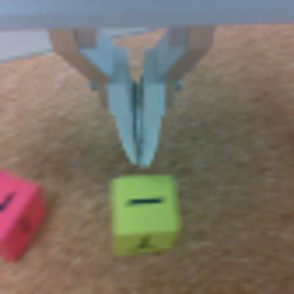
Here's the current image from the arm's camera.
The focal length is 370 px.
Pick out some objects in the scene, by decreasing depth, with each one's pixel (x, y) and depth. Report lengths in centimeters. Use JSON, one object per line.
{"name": "yellow-green cube", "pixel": [145, 208], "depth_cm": 20.3}
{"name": "pink cube", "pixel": [22, 204], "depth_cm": 19.5}

